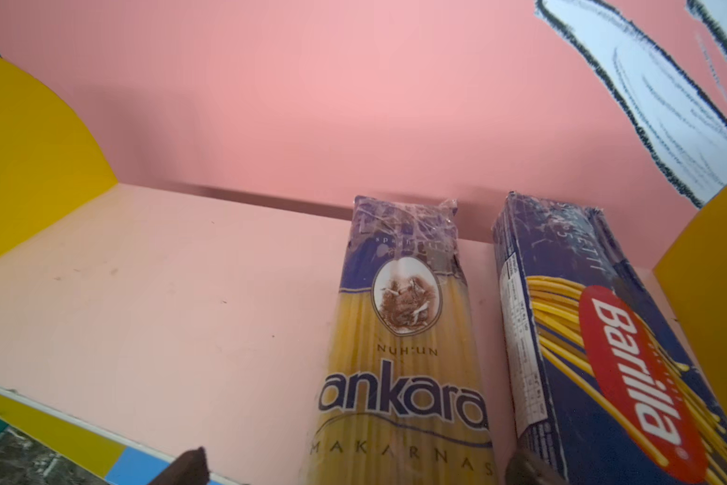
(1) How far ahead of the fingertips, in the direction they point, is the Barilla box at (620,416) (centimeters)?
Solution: About 2 cm
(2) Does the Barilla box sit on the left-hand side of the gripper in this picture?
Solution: Nope
